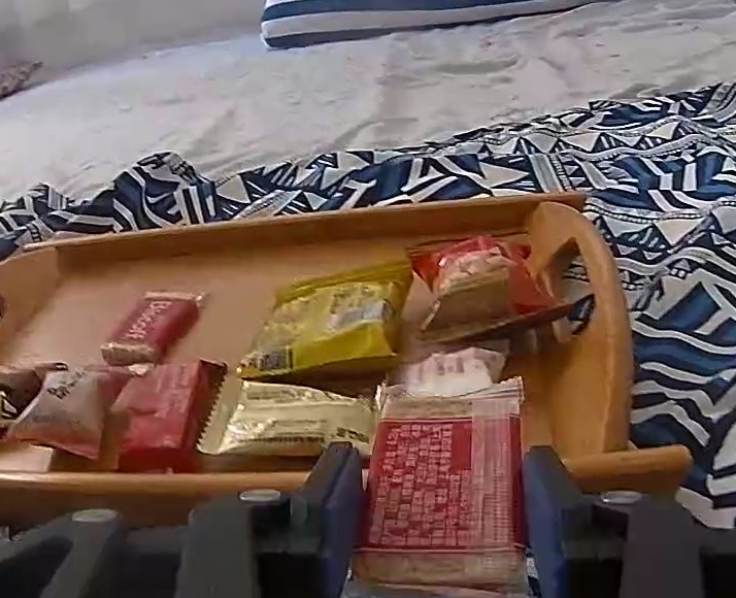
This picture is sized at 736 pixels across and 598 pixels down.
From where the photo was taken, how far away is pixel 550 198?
1.456 feet

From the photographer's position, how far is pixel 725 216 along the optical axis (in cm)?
38.9

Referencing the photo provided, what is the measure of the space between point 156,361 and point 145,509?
122 millimetres

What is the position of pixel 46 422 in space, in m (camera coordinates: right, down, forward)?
(-0.134, 0.051, 0.298)

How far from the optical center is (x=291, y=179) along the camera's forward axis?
0.567 metres

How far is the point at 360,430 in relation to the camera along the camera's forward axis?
0.931 feet

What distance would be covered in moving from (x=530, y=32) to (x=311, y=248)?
2.515 ft

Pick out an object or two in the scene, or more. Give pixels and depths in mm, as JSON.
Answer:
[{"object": "red cracker packet", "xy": [441, 494], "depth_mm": 129}]

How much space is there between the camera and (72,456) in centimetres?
30.6

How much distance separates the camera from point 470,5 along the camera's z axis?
121.7 cm

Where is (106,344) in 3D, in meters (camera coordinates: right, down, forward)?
(-0.133, 0.024, 0.377)

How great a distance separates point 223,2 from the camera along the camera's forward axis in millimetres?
1630

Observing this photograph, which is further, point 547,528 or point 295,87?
point 295,87

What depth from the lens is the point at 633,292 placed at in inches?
14.51

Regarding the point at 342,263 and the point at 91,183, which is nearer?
the point at 342,263

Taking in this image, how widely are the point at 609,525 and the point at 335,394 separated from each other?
213 mm

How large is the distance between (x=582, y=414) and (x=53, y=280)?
0.358 metres

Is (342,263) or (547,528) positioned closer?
(547,528)
